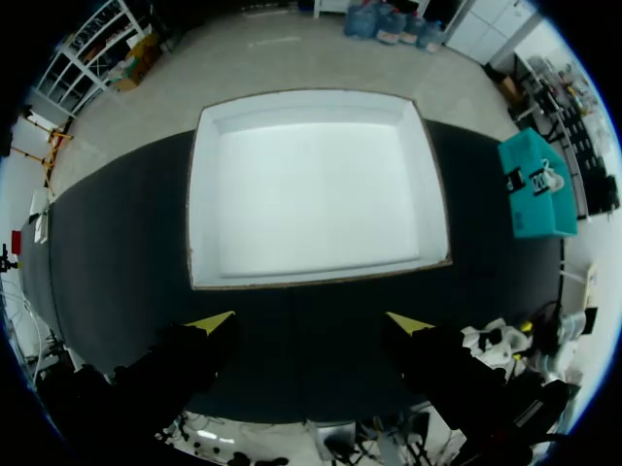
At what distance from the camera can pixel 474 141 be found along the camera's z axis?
1.252 ft

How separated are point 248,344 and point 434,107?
0.689 meters

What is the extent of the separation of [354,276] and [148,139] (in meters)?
0.594

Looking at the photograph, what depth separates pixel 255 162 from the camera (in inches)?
13.99

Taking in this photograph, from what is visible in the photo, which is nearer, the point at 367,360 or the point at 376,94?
the point at 376,94

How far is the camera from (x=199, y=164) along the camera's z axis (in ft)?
0.890

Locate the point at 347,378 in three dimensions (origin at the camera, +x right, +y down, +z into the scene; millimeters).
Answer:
(71, 280, 338)

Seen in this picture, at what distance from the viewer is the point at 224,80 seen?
0.314 meters

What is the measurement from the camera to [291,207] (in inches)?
13.89

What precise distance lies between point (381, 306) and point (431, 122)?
43.8 centimetres

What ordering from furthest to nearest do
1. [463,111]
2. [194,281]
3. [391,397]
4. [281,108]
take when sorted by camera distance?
[463,111] > [391,397] > [281,108] > [194,281]

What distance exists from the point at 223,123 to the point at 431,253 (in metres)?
0.446

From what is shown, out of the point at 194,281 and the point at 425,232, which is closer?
the point at 194,281

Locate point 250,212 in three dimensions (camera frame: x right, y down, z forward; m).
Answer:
(-0.109, -0.046, 0.350)

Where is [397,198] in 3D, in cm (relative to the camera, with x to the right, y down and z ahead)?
(16.1, -7.5, 36.1)

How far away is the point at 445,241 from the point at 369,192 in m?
0.162

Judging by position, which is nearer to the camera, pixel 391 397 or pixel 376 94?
pixel 376 94

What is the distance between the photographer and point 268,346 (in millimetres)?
338

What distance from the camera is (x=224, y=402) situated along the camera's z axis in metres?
0.326

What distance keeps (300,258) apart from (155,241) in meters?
0.313

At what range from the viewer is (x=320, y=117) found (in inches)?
13.77

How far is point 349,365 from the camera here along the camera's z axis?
13.39 inches

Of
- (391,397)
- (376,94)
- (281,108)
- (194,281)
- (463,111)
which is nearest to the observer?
(194,281)
